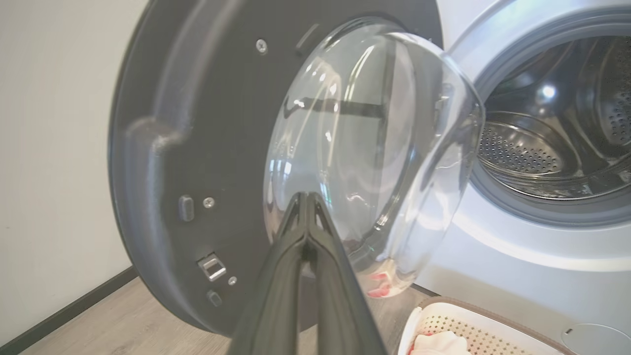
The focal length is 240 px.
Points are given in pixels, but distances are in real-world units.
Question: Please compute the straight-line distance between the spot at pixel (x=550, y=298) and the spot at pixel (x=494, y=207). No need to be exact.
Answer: 217mm

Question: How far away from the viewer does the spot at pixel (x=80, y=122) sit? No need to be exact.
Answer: 580mm

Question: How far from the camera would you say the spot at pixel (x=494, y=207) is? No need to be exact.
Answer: 466mm

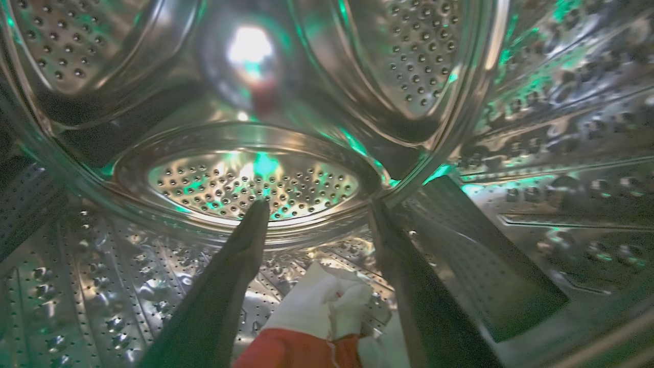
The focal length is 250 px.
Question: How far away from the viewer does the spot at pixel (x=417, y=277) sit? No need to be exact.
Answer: 65mm

